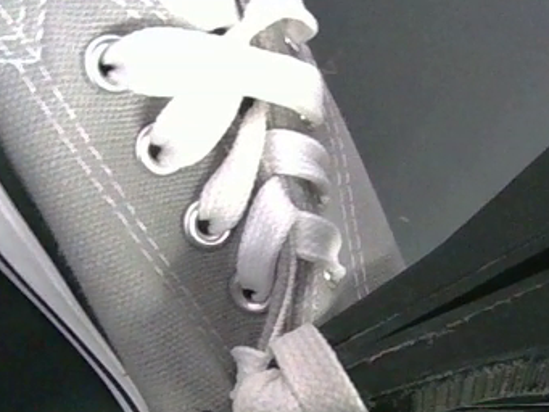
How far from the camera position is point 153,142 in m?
0.106

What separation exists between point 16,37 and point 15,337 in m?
0.061

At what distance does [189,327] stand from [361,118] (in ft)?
0.422

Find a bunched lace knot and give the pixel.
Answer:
(288, 411)

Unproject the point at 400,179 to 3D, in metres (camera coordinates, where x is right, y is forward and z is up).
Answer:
(0.045, 0.225, 0.009)

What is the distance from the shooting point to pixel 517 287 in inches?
3.34

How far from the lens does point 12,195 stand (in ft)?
0.351

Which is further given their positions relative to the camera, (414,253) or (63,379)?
(414,253)

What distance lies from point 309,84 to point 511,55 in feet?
0.720

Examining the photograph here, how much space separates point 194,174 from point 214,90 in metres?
0.015

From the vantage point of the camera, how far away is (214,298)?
0.110 metres

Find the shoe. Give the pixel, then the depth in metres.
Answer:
[66,150], 0.100 metres

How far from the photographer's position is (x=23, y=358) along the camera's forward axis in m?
0.128

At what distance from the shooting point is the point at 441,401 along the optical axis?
8.5cm

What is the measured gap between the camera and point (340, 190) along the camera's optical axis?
0.395 ft

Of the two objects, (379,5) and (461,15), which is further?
(461,15)

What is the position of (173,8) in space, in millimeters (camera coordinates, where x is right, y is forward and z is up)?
(-17, 107, 33)

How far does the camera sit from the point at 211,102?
0.105m

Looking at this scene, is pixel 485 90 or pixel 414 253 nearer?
pixel 414 253
